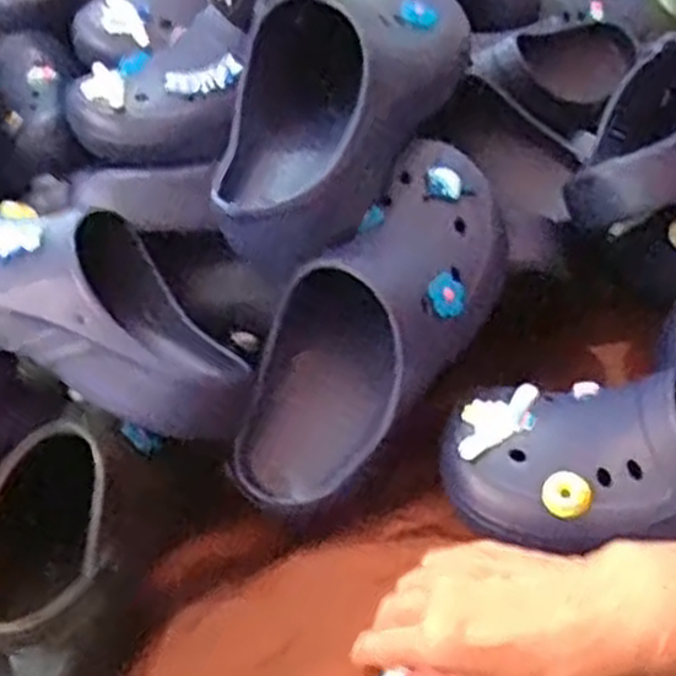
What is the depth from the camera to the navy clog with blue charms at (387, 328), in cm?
56.0
